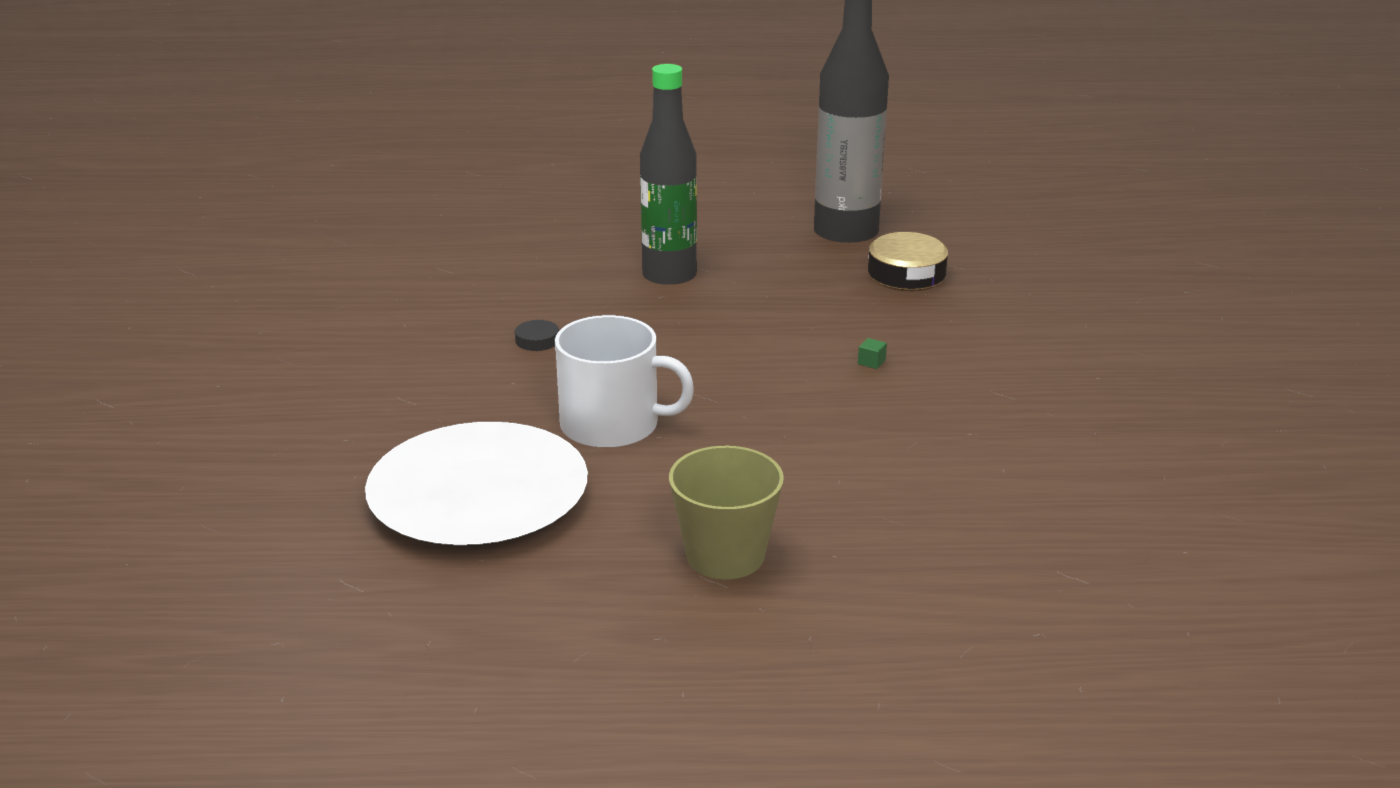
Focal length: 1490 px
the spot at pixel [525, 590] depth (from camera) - 1.16 meters
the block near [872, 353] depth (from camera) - 1.45 meters
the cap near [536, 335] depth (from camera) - 1.49 meters
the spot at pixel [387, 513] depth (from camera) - 1.22 meters
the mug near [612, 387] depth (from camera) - 1.30 meters
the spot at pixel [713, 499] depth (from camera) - 1.21 meters
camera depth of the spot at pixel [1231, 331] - 1.52 meters
